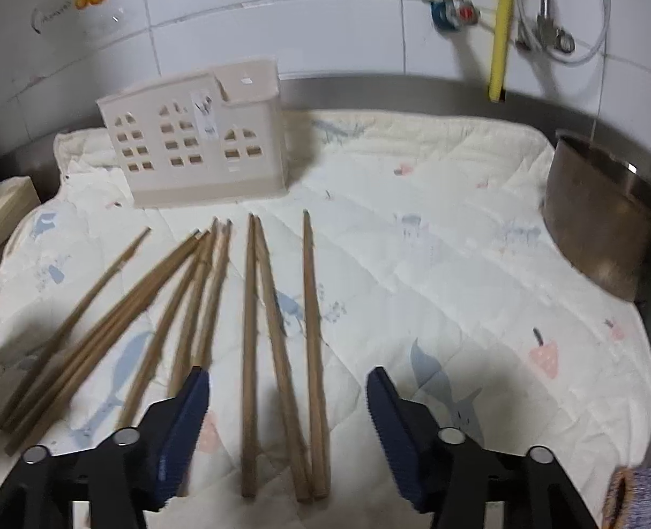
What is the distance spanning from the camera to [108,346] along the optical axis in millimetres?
188

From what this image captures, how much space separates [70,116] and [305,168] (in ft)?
1.39

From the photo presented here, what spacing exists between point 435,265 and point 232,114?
0.730 feet

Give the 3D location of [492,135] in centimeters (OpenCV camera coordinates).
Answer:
(21.9, -16.7, 36.5)

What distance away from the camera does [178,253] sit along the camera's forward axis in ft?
0.86

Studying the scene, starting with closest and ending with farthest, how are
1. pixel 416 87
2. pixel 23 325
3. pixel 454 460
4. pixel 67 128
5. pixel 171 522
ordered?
pixel 454 460 < pixel 171 522 < pixel 23 325 < pixel 416 87 < pixel 67 128

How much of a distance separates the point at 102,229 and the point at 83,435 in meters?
0.26

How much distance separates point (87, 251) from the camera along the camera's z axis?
284 millimetres

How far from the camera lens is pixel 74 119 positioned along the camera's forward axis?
39.8 centimetres

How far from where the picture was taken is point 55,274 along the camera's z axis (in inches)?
10.07

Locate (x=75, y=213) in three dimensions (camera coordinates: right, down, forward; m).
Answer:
(-0.336, -0.078, 0.352)

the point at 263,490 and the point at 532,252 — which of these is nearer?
the point at 263,490

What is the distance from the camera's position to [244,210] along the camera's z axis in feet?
1.05

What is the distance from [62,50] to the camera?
314 mm

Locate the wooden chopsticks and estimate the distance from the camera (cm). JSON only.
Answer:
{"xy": [208, 323], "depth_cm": 20.1}

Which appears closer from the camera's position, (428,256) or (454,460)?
(454,460)

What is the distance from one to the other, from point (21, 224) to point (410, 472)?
20.83 inches

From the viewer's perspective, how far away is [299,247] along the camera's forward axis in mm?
268
